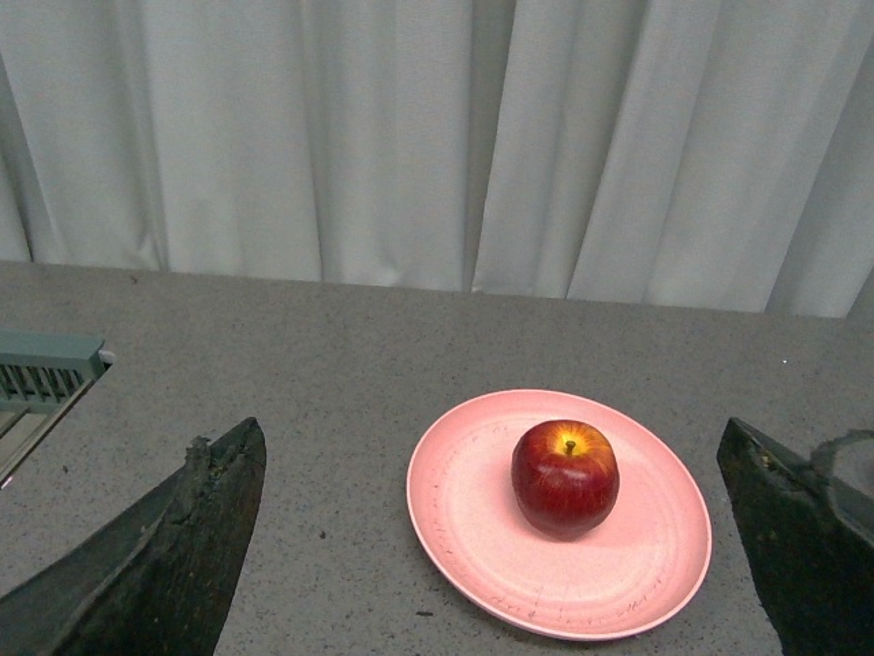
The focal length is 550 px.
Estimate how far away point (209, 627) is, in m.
0.081
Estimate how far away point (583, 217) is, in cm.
66.8
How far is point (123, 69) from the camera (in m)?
0.603
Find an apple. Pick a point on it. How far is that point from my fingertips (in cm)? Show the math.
Where the fingertips would meet: at (491, 435), depth: about 10.2 cm
Apple: at (567, 476), depth: about 36.7 cm
Ahead = object depth - fingertip depth = 36.7 - 10.2 = 26.5 cm
Right of the fingertips: about 7.8 cm
Down from the fingertips: about 7.6 cm
Total distance = sqrt(ahead^2 + right^2 + down^2) = sqrt(26.5^2 + 7.8^2 + 7.6^2) = 28.7 cm
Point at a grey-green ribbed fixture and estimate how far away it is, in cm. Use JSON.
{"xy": [41, 376], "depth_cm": 58.0}
